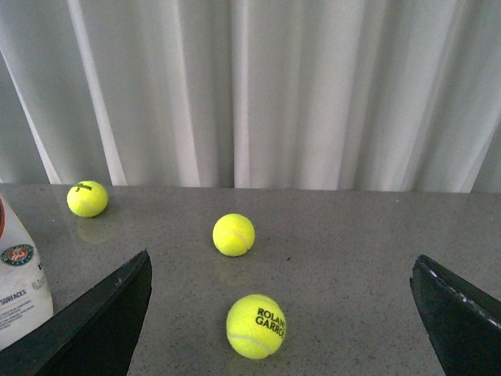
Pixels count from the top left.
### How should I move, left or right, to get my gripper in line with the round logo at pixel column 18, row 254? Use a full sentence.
To bring the tool in line with the round logo at pixel column 18, row 254, nudge it left.

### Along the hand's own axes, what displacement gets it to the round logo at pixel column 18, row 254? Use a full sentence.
Using the gripper's own axes, the move from the fingertips to the round logo at pixel column 18, row 254 is 9.9 inches left, 5.9 inches down and 6.7 inches forward.

